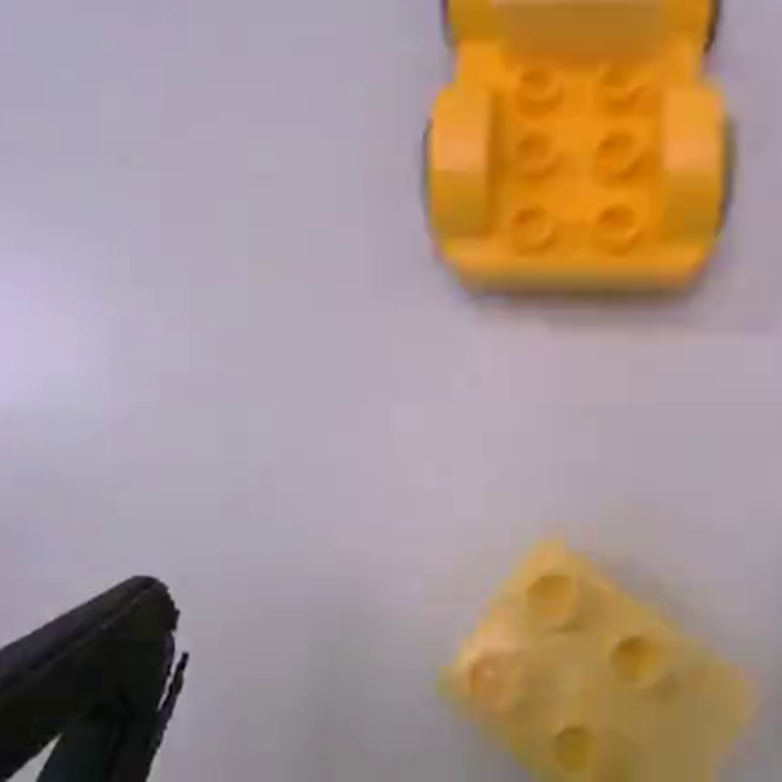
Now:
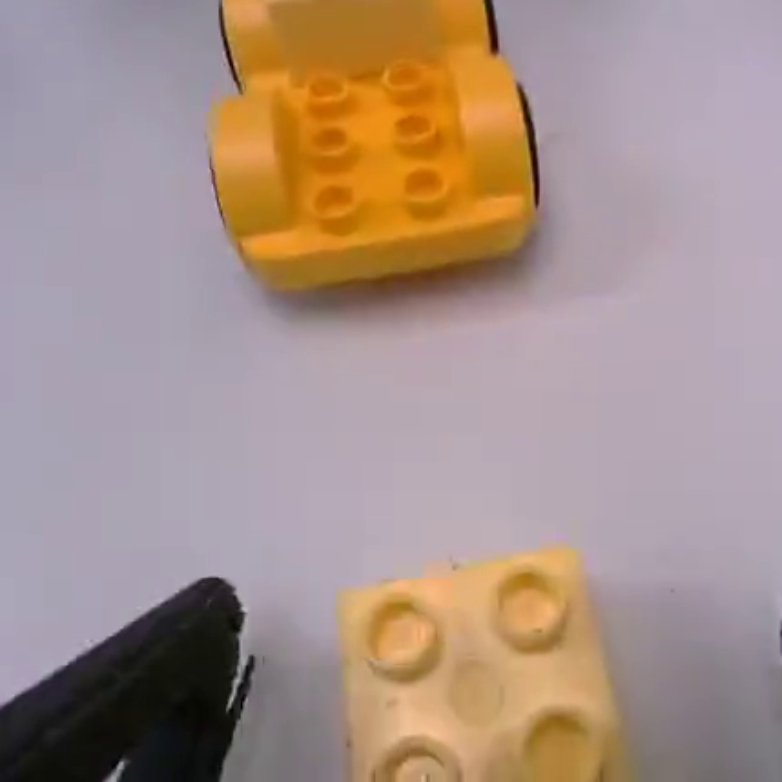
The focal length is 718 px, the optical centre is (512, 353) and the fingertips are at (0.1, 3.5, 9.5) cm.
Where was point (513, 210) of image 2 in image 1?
[693, 257]
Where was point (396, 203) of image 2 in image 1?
[588, 228]
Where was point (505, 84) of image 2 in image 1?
[712, 123]
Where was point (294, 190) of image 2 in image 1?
[495, 197]
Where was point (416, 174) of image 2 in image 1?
[611, 209]
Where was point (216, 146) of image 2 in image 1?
[433, 137]
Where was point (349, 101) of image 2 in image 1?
[557, 97]
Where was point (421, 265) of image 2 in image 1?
[599, 288]
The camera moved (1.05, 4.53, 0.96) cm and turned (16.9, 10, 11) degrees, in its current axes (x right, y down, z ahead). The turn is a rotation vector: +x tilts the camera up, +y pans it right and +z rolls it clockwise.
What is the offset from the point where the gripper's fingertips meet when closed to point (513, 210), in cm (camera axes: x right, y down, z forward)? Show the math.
Same point in image 1: (693, 257)
Lens distortion: small
With the camera's turn undone = (693, 257) rotated by (-16.9, -10, -11) degrees = (563, 449)
Shift in y = 449 - 210 = 239 px
Pixels from centre = 449 - 353 = 96 px
Depth = (focal length · move down - pixels from centre · move ahead) / shift = (718 · 4.53 - 96 · 0.96) / 239 = (3252.54 - 92.16) / 239 = 3160.38 / 239 = 13.2 cm
Right of the camera = (x - centre x) · depth / focal length = (513 - 512) · 13.2 / 718 = 0.0 cm
Down from the camera = (y - centre y) · depth / focal length = (210 - 353) · 13.2 / 718 = -2.6 cm
From the fingertips = (right, down, depth) - fingertips = (0.0, -2.6, 13.2) - (0.1, 3.5, 9.5) = (-0.1, -6.1, 3.7) cm
If I closed now, would that point be between the fingertips? no
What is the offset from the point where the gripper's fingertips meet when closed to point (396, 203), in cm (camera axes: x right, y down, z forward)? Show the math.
Same point in image 1: (588, 228)
Lens distortion: small
With the camera's turn undone = (588, 228) rotated by (-16.9, -10, -11) degrees = (457, 441)
Shift in y = 441 - 203 = 238 px
Pixels from centre = 441 - 353 = 88 px
Depth = (focal length · move down - pixels from centre · move ahead) / shift = (718 · 4.53 - 88 · 0.96) / 238 = (3252.54 - 84.48) / 238 = 3168.06 / 238 = 13.3 cm
Right of the camera = (x - centre x) · depth / focal length = (396 - 512) · 13.3 / 718 = -2.1 cm
Down from the camera = (y - centre y) · depth / focal length = (203 - 353) · 13.3 / 718 = -2.8 cm
From the fingertips = (right, down, depth) - fingertips = (-2.1, -2.8, 13.3) - (0.1, 3.5, 9.5) = (-2.2, -6.3, 3.8) cm
If I closed now, would that point be between the fingertips? no
